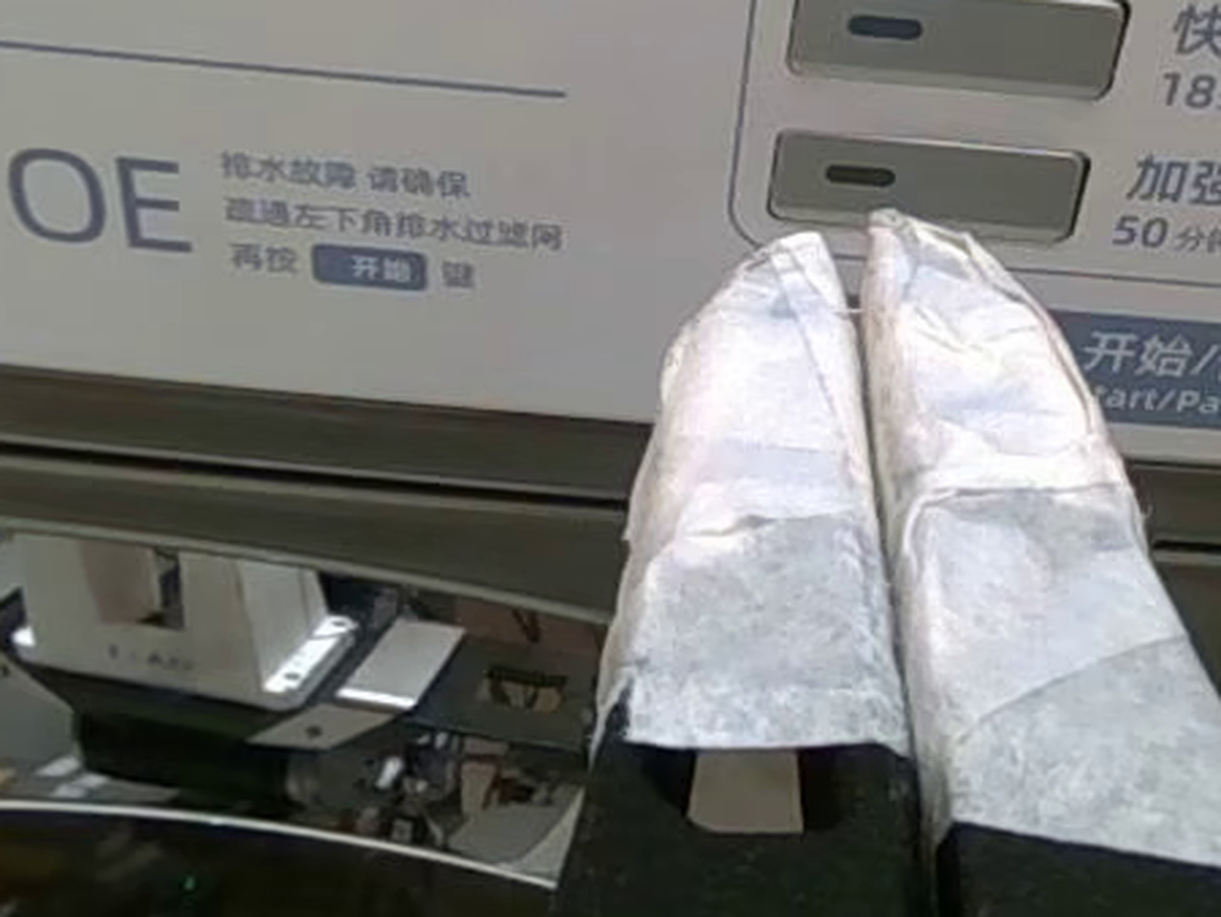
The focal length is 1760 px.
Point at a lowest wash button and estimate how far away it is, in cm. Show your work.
Pixel: (921, 183)
Endpoints: (773, 175), (1078, 201)
Size in pixels = sqrt((1078 - 773)**2 + (201 - 175)**2) = 306 px
Physical size ~ 2.6 cm
Distance = focal length * physical size / size in pixels = 1760 * 2.6 / 306 = 15.0 cm
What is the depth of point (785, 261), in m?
0.138
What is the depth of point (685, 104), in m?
0.143
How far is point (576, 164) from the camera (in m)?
0.147
